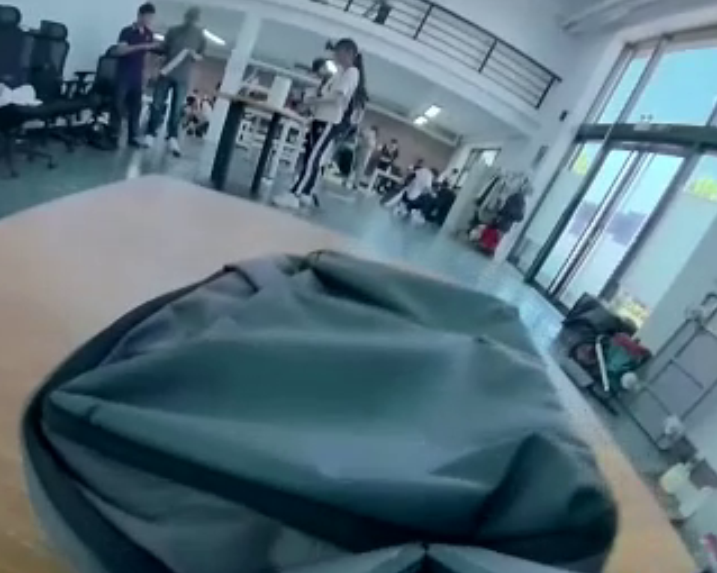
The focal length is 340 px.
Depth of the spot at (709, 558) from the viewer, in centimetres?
82
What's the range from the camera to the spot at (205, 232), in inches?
23
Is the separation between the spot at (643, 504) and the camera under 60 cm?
yep
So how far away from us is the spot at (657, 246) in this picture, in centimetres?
275
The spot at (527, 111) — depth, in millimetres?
5436
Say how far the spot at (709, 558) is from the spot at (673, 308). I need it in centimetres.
187
